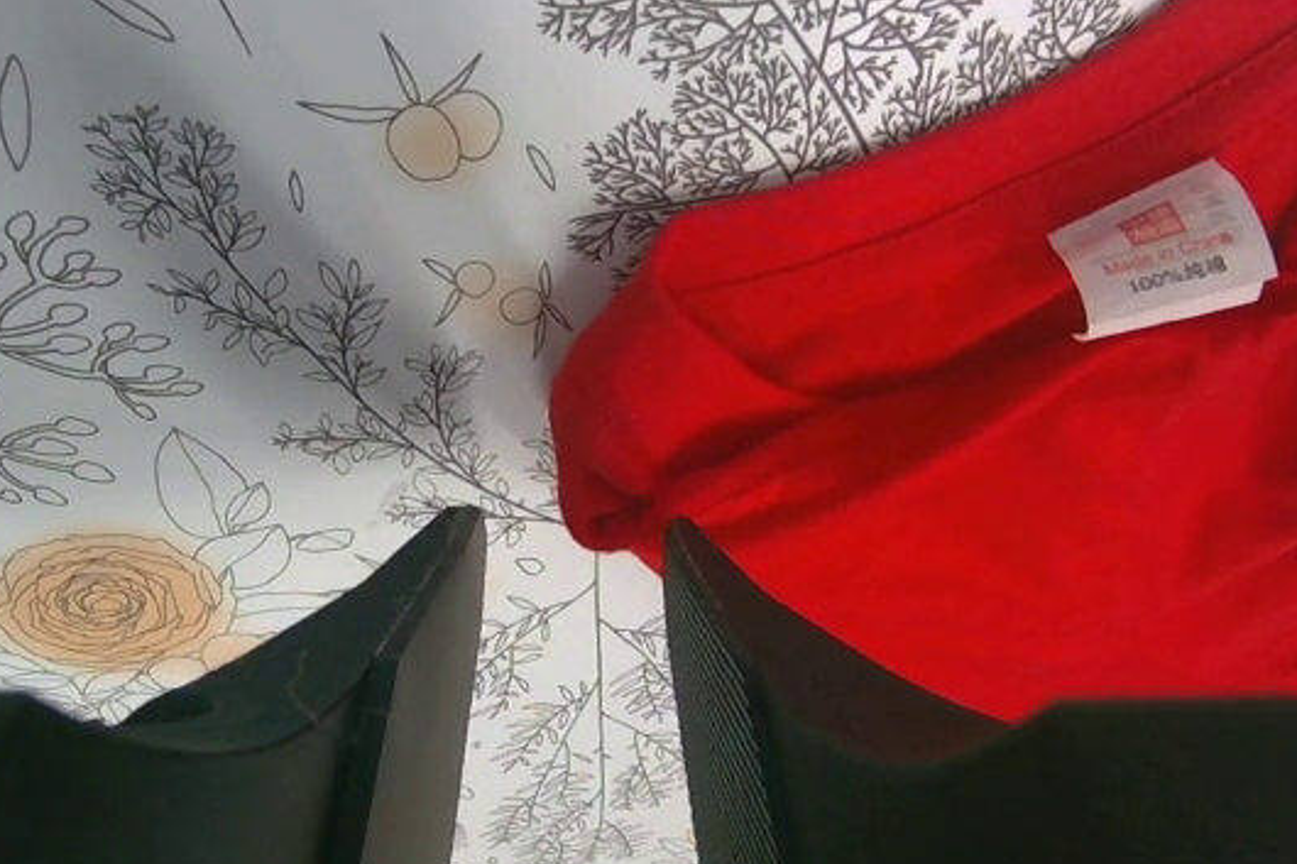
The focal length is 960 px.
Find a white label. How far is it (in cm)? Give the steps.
Position in the image: (1183, 248)
Edges: (1145, 188), (1181, 318)
Apparent size = √((1181 − 1145)² + (318 − 188)²) = 135 px
Actual size ≈ 2.1 cm
Depth = focal length × actual size / apparent size = 960 × 2.1 / 135 = 14.9 cm
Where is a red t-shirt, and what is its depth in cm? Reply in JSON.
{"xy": [840, 375], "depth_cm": 16.2}
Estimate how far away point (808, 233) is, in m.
0.14
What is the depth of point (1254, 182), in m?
0.15
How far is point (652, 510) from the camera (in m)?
0.16
